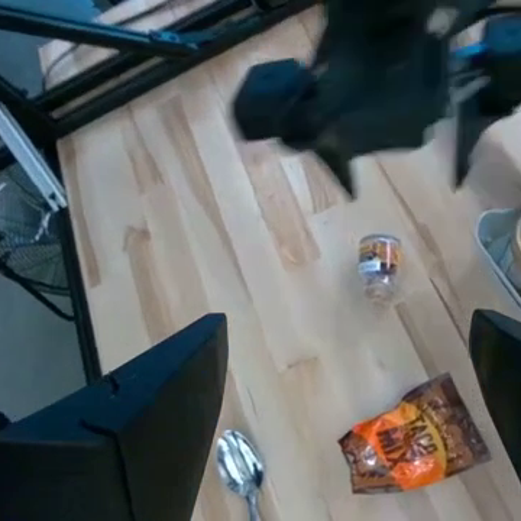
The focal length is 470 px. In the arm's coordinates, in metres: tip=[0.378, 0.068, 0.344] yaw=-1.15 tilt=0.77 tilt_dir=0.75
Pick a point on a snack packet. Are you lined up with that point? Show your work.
Snack packet: at (414, 446)
Where the gripper would land if lowered straight down: (441, 410)
Gap right in the picture ≈ -0.025 m
Gap up in the picture ≈ -0.031 m
Picture right, in the arm's axes = (cos(yaw), sin(yaw)) = (cos(-1.15), sin(-1.15)) = (0.408, -0.913)
Picture up, in the arm's axes = (-sin(yaw), cos(yaw)) = (0.913, 0.408)
Move = gap right × picture right + gap up × picture up = -0.025 × (0.408, -0.913) + (-0.031) × (0.913, 0.408) = (-0.039, 0.010) m
Goal = tip + move = (0.378, 0.068) + (-0.039, 0.010) = (0.339, 0.078) m
Distance to move = √((-0.039)² + 0.010²) = 0.040 m
Lined up (within 0.02 m)? 0.040 ≥ 0.02, so no
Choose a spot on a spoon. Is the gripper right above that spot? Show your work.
Spoon: at (240, 469)
Where the gripper would land if lowered straight down: (441, 410)
Gap right in the picture ≈ -0.183 m
Gap up in the picture ≈ -0.052 m
Picture right, in the arm's axes = (cos(yaw), sin(yaw)) = (cos(-1.15), sin(-1.15)) = (0.408, -0.913)
Picture up, in the arm's axes = (-sin(yaw), cos(yaw)) = (0.913, 0.408)
Move = gap right × picture right + gap up × picture up = -0.183 × (0.408, -0.913) + (-0.052) × (0.913, 0.408) = (-0.122, 0.146) m
Goal = tip + move = (0.378, 0.068) + (-0.122, 0.146) = (0.256, 0.214) m
Distance to move = √((-0.122)² + 0.146²) = 0.190 m
Lined up (within 0.02 m)? 0.190 ≥ 0.02, so no
